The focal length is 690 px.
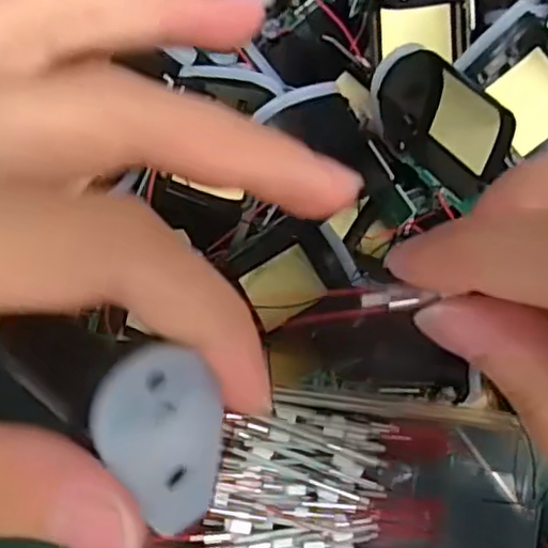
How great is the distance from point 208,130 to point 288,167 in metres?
0.016

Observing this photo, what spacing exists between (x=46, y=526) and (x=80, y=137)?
58 millimetres

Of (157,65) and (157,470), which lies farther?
(157,65)

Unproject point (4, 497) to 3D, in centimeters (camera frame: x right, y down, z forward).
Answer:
(-3.9, 3.3, 10.1)

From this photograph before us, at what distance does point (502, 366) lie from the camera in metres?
0.128

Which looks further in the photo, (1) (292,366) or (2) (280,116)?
(1) (292,366)

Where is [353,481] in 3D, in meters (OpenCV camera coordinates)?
(0.032, 0.085, 0.282)

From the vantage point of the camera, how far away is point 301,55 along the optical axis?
26.8 cm

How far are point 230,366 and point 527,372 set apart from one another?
0.055 meters

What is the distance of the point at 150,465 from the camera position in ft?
0.369

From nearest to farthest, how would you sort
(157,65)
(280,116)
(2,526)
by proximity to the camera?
(2,526) → (280,116) → (157,65)

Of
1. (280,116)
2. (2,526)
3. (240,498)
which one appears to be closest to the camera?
(2,526)

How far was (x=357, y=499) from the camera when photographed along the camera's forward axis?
279mm

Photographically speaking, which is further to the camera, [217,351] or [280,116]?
[280,116]

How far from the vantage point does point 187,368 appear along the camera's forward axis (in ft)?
0.368

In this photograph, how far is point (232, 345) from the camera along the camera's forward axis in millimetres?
112

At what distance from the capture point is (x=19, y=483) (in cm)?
10.2

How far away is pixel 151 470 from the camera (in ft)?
0.371

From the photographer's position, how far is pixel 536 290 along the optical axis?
4.08 inches

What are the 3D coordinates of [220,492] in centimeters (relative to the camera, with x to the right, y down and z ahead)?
(-2.2, 8.8, 27.8)

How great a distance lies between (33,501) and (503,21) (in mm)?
186

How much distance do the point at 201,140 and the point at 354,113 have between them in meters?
0.121
